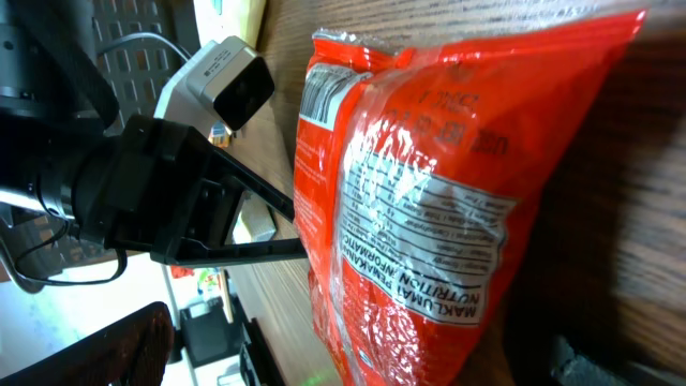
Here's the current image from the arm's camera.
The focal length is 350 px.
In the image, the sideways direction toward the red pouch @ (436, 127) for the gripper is right.
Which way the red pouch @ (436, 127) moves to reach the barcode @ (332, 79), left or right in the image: left.
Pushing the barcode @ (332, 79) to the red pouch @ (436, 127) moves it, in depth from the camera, closer
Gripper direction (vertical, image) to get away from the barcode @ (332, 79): down.
